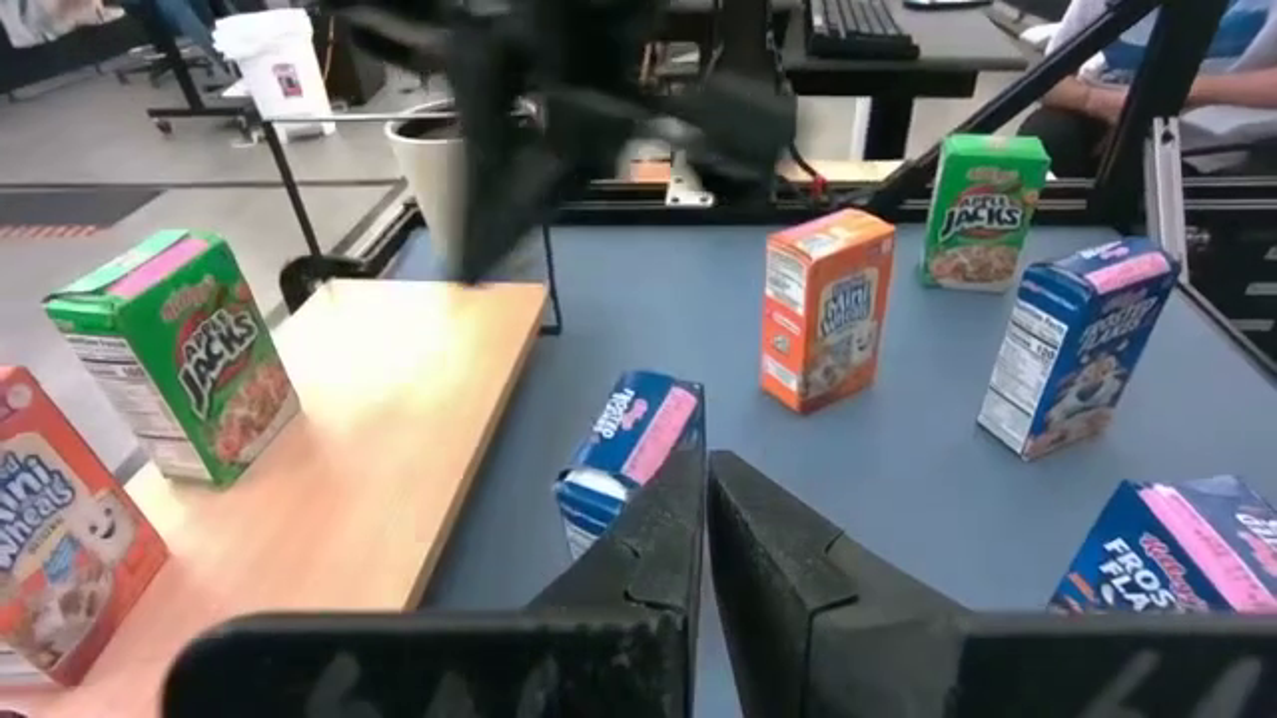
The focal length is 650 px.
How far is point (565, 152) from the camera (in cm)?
22.5
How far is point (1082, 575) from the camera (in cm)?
26.6
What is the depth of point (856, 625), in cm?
5.1
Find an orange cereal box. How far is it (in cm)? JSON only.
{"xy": [831, 252], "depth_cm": 38.0}
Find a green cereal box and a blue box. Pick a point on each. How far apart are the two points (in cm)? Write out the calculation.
Green cereal box: pixel (156, 318), depth ≈ 30.3 cm
Blue box: pixel (649, 421), depth ≈ 26.6 cm
Gap in the image plane ≈ 23.8 cm
Depth gap = 30.3 - 26.6 = 3.7 cm
Distance = √(gap in the image plane² + depth gap²) = √(23.8² + 3.7²) = 24.1 cm
